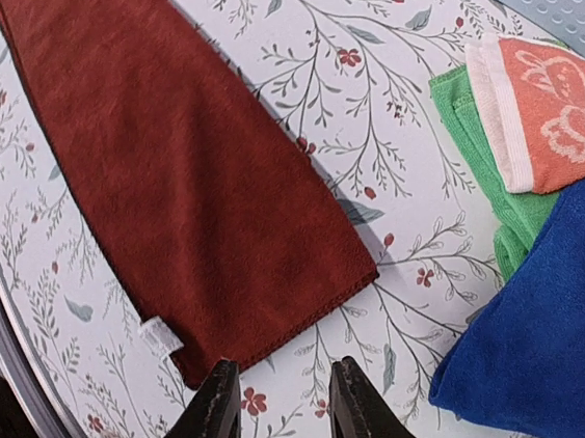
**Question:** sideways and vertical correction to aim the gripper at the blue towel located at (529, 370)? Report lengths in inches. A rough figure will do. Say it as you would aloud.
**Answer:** right six inches, then down three inches

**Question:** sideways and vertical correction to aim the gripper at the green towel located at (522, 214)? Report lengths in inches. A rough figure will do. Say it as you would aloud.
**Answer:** right five inches, then up zero inches

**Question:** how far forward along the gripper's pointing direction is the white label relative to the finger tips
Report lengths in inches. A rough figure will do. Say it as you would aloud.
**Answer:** three inches

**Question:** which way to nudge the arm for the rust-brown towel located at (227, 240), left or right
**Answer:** left

